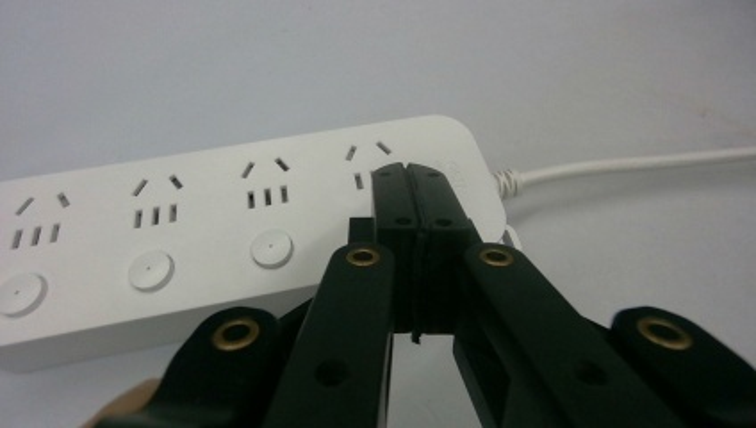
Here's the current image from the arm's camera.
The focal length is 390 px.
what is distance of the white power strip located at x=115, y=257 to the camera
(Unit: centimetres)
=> 13.7
